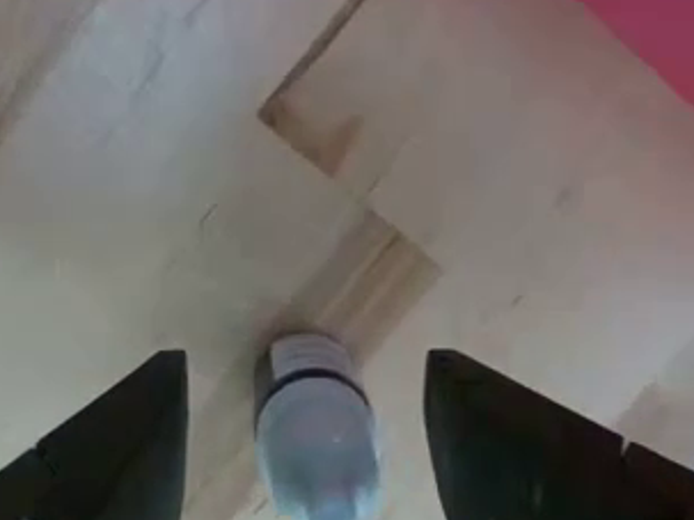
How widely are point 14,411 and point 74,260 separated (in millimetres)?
31

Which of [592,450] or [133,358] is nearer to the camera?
[592,450]

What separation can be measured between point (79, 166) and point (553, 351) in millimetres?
92

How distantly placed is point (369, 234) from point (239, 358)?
3.3 cm

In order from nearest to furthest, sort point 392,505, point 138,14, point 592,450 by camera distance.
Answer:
point 592,450, point 138,14, point 392,505

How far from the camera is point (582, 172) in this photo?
0.451 feet

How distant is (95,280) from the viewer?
129mm

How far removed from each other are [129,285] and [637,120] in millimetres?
94

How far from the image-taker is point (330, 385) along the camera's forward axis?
11.0cm

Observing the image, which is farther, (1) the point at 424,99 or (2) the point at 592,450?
(1) the point at 424,99

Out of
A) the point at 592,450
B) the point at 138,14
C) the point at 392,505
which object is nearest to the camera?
the point at 592,450

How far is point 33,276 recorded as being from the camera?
12.7 centimetres

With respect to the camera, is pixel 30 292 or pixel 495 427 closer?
pixel 495 427

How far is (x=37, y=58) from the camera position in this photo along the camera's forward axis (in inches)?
4.79

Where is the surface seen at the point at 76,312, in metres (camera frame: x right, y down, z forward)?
(-0.049, 0.009, 0.130)

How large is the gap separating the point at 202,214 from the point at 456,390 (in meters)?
0.058

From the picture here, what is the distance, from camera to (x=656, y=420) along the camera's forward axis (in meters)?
0.147

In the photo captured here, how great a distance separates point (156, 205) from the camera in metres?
0.128

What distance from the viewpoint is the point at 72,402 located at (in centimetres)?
13.2

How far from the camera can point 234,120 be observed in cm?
12.8

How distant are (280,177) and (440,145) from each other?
28 millimetres

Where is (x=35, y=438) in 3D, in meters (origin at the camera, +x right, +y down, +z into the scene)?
(-0.058, 0.033, 0.132)

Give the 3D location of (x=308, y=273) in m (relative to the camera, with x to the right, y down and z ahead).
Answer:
(-0.007, 0.002, 0.134)
